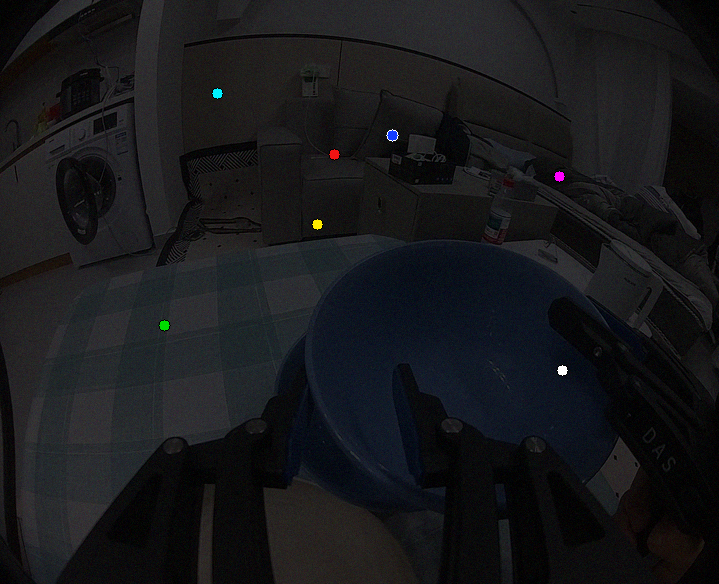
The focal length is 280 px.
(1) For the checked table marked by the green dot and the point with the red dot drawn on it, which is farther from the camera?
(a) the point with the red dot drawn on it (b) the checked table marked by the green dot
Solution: a
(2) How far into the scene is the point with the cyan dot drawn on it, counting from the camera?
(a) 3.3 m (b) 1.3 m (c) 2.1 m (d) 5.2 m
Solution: b
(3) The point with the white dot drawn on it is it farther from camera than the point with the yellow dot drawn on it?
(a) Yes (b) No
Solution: b
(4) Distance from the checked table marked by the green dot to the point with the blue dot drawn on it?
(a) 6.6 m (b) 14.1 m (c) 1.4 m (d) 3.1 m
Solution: c
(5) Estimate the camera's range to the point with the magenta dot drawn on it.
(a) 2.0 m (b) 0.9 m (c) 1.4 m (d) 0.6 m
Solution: c
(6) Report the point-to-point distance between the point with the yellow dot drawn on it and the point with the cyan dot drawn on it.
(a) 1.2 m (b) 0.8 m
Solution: a
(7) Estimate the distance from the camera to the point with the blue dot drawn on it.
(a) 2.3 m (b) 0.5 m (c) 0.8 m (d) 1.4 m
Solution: d
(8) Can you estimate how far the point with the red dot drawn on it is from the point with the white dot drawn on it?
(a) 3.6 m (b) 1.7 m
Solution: b
